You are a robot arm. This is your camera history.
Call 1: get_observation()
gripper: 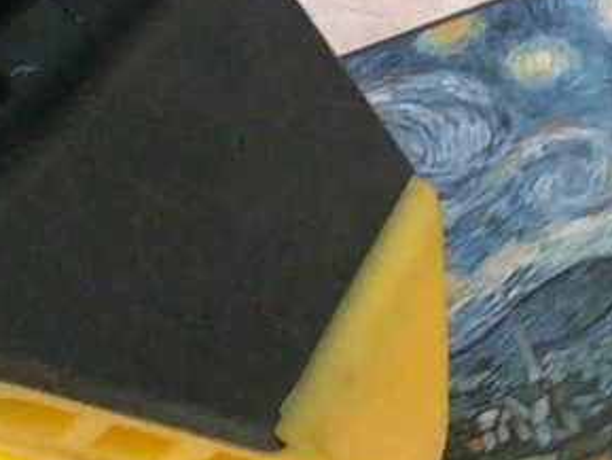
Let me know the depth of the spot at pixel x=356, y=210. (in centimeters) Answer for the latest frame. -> around 8.5 centimetres
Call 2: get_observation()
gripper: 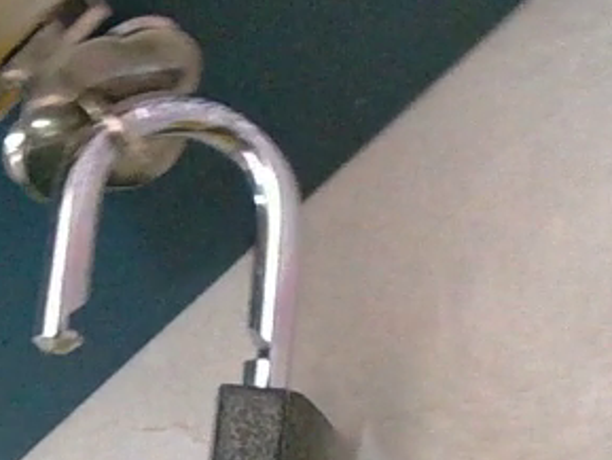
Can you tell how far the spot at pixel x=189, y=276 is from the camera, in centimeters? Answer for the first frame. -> around 7.3 centimetres
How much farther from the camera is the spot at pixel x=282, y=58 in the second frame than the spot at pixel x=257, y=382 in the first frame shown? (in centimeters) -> 3.1 centimetres
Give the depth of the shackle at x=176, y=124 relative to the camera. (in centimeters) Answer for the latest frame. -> around 8.3 centimetres
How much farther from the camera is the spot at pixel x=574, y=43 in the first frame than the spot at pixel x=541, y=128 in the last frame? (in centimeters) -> 9.2 centimetres
